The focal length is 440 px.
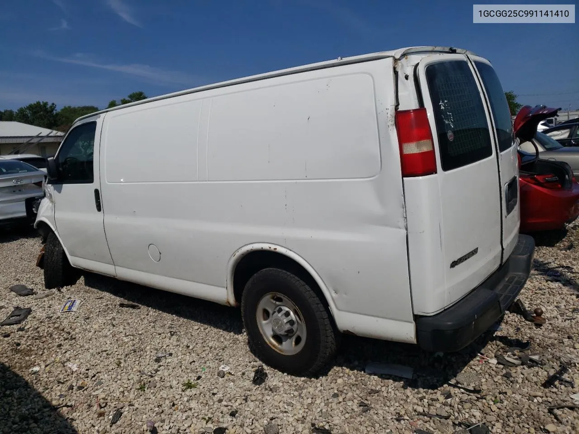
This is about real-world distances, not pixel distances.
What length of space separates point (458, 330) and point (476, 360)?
3.46 ft

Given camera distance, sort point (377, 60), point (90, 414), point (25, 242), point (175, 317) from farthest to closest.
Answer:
point (25, 242)
point (175, 317)
point (90, 414)
point (377, 60)

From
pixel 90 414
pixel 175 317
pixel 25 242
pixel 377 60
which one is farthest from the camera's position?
pixel 25 242

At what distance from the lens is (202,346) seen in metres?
4.00

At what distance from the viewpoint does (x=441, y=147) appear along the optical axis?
8.44 feet

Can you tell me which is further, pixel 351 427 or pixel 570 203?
pixel 570 203

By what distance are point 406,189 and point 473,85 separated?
43.3 inches

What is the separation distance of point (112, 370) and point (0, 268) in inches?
183

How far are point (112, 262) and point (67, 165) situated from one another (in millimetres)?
1333

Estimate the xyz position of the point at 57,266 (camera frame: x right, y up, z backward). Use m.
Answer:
(-2.98, -0.64, -5.67)

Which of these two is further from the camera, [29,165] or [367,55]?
[29,165]

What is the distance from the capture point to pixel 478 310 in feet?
8.78

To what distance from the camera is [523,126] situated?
4.60 m

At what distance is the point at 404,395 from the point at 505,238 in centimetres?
136

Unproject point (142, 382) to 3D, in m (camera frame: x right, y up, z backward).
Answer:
(-1.17, -1.32, -3.52)

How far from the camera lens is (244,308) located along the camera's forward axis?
11.4 ft

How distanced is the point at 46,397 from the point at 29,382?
1.13 feet

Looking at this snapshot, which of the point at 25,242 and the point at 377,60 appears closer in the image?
the point at 377,60

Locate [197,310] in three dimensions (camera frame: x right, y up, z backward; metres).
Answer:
(-1.00, -1.01, -4.78)

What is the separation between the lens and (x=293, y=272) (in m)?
3.19

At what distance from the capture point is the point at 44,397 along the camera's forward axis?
3.42 metres

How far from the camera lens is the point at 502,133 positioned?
129 inches

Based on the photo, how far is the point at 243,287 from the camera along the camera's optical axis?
12.0 feet
